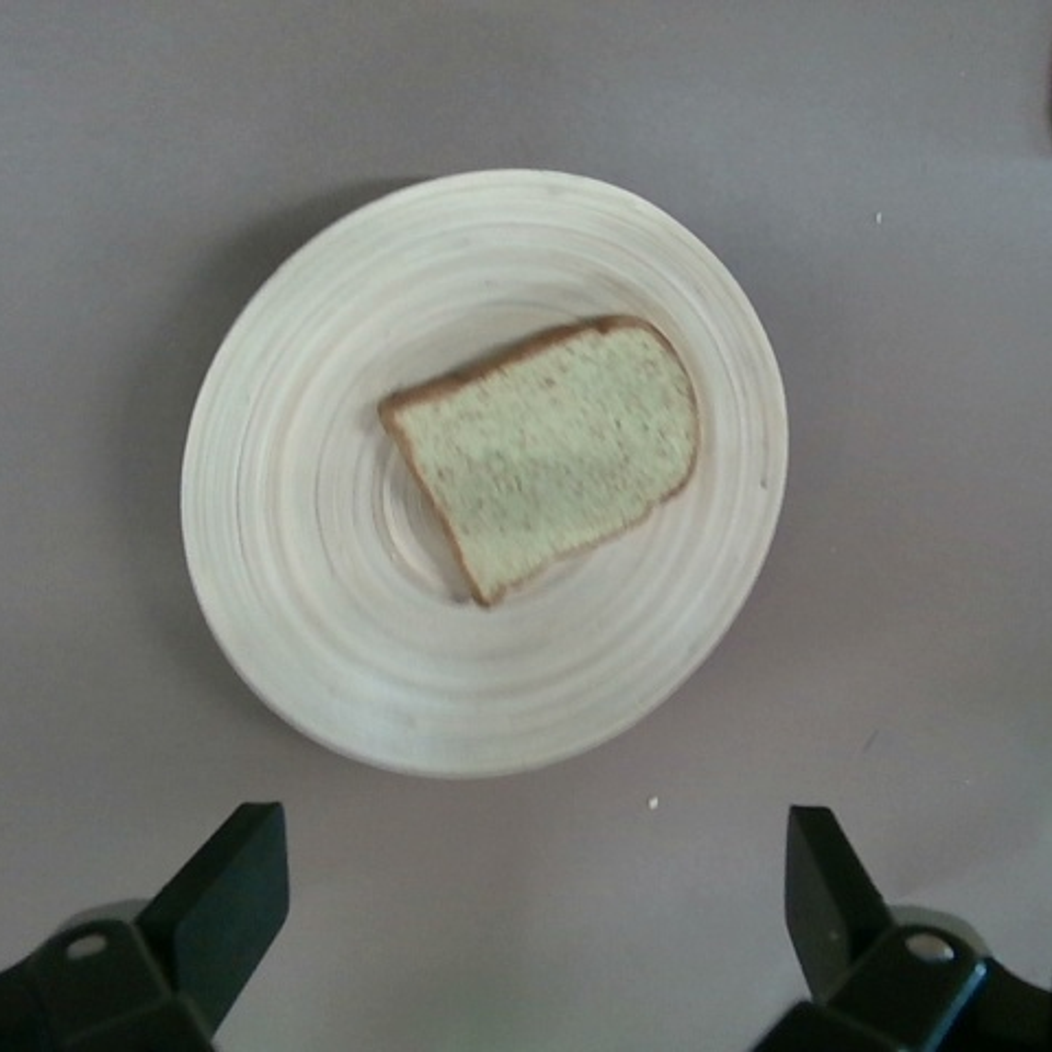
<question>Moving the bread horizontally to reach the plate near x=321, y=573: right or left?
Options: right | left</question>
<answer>left</answer>
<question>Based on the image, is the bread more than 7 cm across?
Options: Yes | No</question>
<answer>Yes</answer>
